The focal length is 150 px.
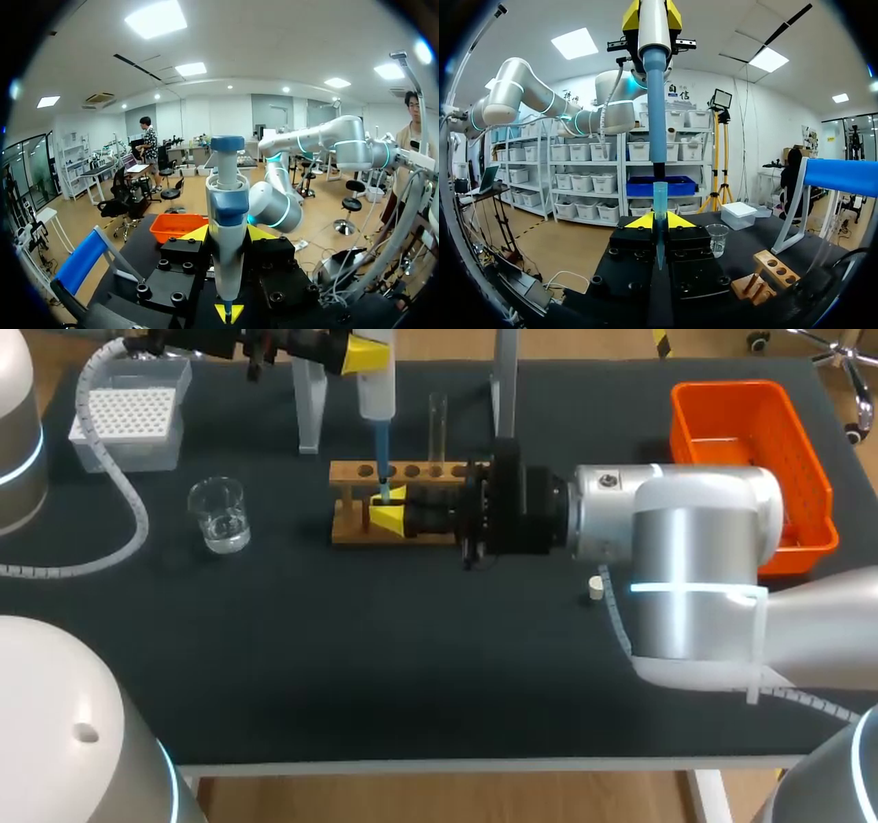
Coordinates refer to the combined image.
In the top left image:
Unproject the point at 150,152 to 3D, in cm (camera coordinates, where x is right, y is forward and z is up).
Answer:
(-155.3, 269.8, 38.8)

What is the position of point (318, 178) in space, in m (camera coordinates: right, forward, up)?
(2.469, 3.295, -0.191)

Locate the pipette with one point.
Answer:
[227,219]

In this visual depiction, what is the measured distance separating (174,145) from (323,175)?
4682 mm

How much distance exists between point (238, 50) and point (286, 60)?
1.022 m

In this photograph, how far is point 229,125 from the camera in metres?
5.086

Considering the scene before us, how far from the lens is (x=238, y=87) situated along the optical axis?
392.9 cm

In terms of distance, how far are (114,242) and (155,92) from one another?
386.4cm

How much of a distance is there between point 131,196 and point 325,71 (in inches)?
176.52

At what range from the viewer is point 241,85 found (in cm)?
380.2

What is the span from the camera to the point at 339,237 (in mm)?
1299

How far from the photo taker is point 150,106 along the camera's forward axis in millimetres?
4925

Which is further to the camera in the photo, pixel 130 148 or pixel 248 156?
pixel 130 148

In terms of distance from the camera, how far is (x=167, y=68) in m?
2.229

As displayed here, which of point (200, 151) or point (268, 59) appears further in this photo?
point (200, 151)

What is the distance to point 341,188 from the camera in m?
2.612

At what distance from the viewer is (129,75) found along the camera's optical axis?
2014 millimetres

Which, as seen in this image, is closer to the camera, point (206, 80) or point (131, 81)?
point (131, 81)
